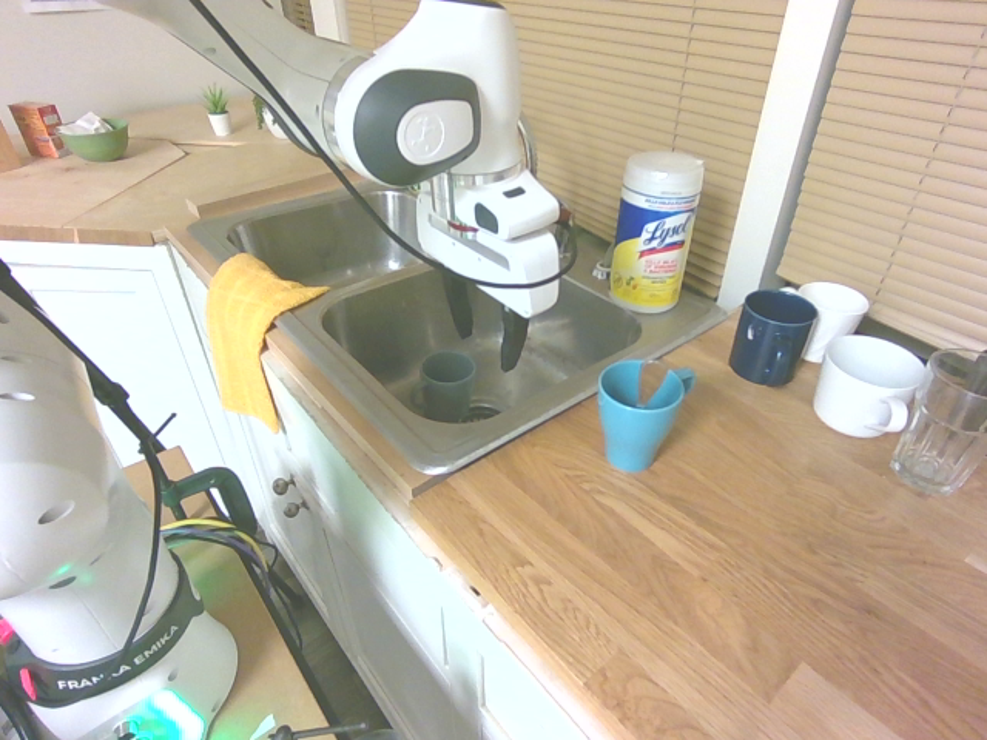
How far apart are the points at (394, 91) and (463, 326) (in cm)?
31.7
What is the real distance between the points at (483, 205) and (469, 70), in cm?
10.6
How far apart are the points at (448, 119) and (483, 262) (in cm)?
15.9
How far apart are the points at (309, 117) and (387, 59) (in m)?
0.09
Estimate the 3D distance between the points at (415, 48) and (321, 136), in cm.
10.1
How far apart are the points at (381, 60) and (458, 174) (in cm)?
11.6
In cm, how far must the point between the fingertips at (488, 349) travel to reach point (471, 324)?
4.2
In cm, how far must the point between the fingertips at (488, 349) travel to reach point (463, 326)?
4.3
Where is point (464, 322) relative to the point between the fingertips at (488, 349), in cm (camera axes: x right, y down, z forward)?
-2.7, -3.1, 1.4
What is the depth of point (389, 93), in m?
0.43
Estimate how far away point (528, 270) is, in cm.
53.6
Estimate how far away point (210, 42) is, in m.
0.44
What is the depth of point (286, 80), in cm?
49.3
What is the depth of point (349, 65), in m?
0.46
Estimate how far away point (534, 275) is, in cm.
54.2
